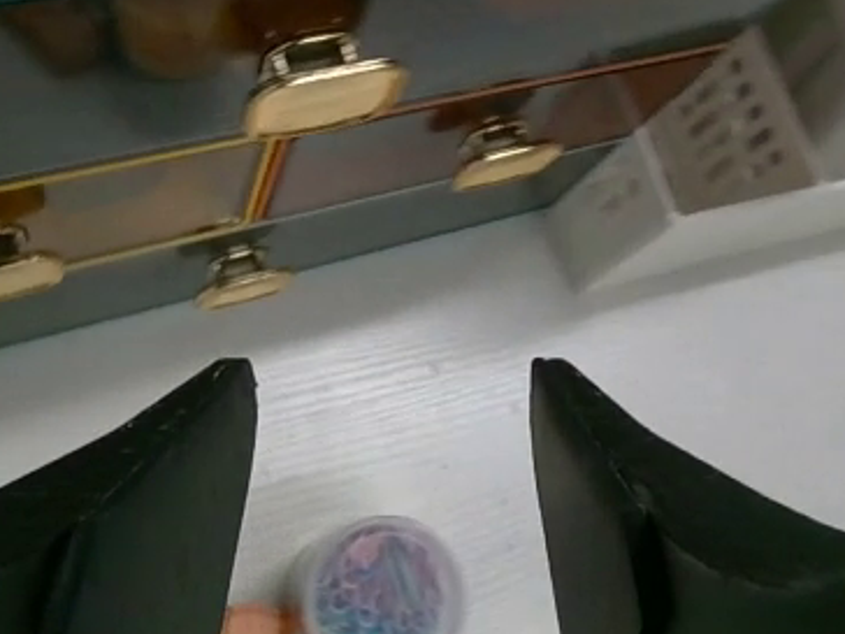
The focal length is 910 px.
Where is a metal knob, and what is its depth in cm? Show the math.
Position in the image: (500, 154)
Endpoints: (463, 157), (556, 141)
Size in pixels = √((556 - 463)² + (157 - 141)²) = 94 px
Physical size ≈ 3.4 cm
Distance = focal length × physical size / size in pixels = 910 × 3.4 / 94 = 32.9 cm
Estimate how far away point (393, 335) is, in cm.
41.0
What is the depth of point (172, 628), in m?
0.103
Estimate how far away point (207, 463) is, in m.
0.120
